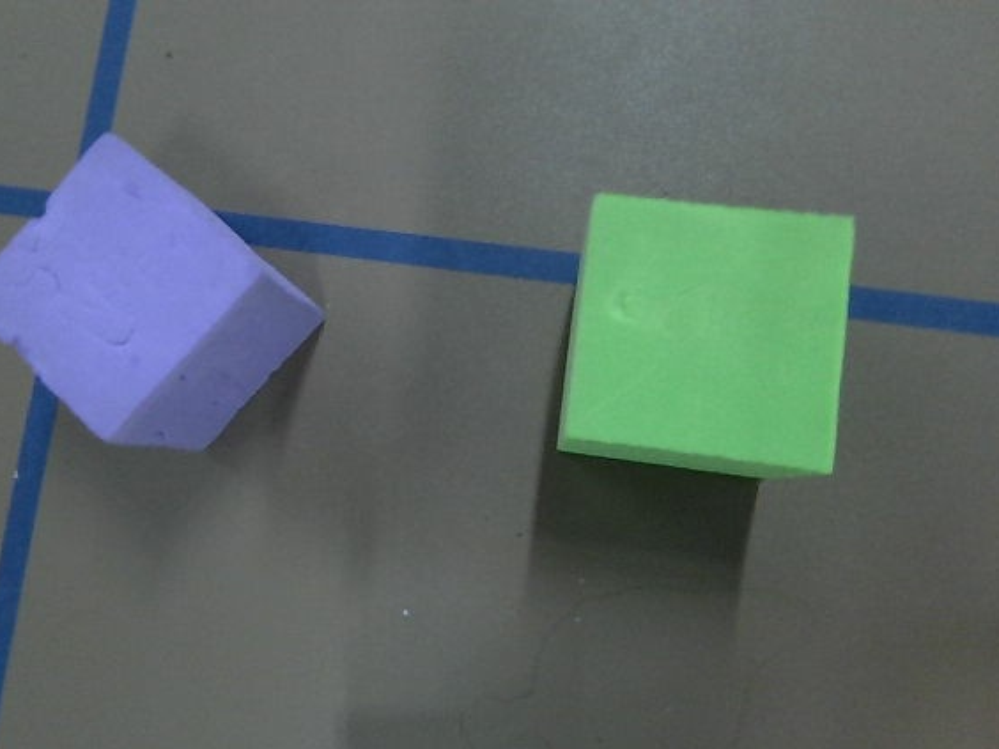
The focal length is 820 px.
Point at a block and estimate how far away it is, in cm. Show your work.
Pixel: (146, 314)
Edges: (39, 220), (243, 403)
Span in pixels = √((243 - 39)² + (403 - 220)²) = 274 px
True span ≈ 7.6 cm
Depth = focal length · true span / span in pixels = 820 · 7.6 / 274 = 22.7 cm
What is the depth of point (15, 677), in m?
0.27
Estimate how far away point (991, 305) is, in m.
0.24
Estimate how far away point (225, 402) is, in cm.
24.9
